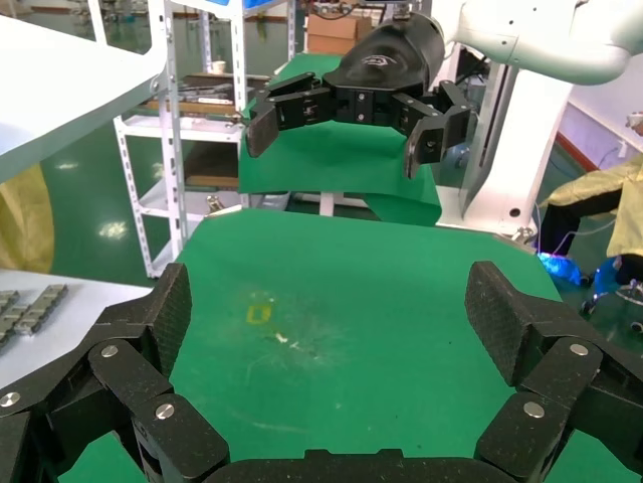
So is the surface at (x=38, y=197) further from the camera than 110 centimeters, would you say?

No

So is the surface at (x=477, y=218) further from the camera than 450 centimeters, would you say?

No

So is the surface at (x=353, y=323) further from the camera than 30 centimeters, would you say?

Yes

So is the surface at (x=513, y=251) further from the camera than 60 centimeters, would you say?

Yes

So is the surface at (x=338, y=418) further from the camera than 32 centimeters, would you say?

Yes

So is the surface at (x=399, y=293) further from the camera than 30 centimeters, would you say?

Yes

